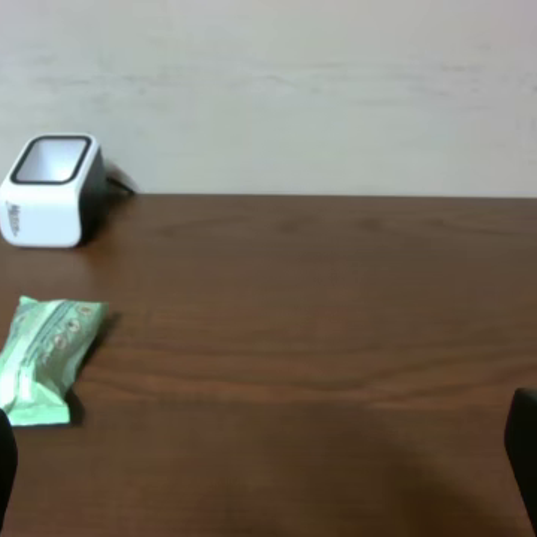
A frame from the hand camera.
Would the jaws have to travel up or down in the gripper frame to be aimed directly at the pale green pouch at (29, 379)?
Down.
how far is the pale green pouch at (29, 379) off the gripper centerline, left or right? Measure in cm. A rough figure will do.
13 cm left.
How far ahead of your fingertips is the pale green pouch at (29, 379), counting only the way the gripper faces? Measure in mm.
158 mm.
